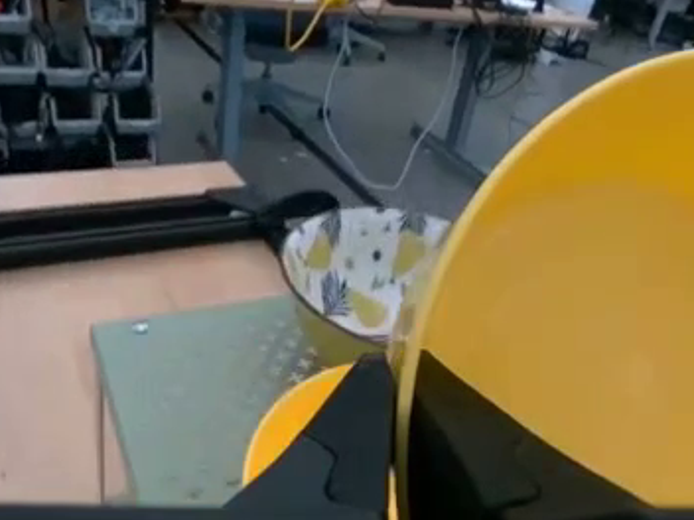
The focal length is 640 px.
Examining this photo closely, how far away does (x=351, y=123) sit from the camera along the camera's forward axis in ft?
11.119

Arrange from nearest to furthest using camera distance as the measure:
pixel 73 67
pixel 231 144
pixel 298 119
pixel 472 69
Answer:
1. pixel 73 67
2. pixel 231 144
3. pixel 472 69
4. pixel 298 119

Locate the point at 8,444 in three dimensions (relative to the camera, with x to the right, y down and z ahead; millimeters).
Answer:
(-217, 118, 397)

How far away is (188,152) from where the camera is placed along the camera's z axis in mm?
2782

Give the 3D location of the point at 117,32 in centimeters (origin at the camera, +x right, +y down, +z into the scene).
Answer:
(-73.6, -72.8, 201.4)

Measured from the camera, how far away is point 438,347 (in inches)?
5.04

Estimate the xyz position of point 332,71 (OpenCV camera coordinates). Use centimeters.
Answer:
(-9.5, -114.6, 390.1)

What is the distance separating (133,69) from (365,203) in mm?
1032

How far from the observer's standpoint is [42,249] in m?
0.555

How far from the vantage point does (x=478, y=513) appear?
0.063 m

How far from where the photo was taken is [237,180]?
74.3 centimetres

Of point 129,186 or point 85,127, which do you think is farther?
point 85,127

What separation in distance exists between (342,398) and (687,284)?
0.330 ft

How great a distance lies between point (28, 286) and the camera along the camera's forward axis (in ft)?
1.749

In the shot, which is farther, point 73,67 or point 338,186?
point 338,186

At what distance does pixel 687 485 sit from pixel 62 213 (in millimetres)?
581

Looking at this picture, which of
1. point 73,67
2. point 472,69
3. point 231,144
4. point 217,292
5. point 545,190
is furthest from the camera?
point 472,69

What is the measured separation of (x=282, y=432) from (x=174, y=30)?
4768 millimetres

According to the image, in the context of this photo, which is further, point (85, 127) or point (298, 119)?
point (298, 119)

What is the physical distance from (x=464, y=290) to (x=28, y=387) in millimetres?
405

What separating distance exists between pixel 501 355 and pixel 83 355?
1.356 feet

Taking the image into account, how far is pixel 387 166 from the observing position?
2.983 meters

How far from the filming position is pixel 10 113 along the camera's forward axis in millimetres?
1967
